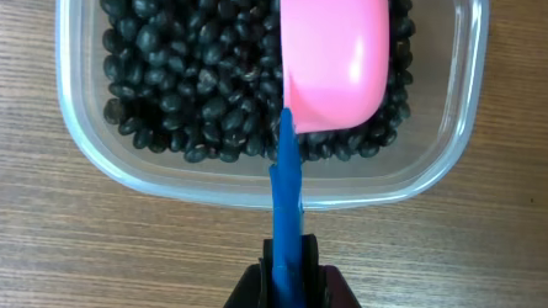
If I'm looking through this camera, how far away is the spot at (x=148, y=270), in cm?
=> about 23.2 centimeters
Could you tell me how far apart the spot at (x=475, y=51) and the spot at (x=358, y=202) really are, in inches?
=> about 3.1 inches
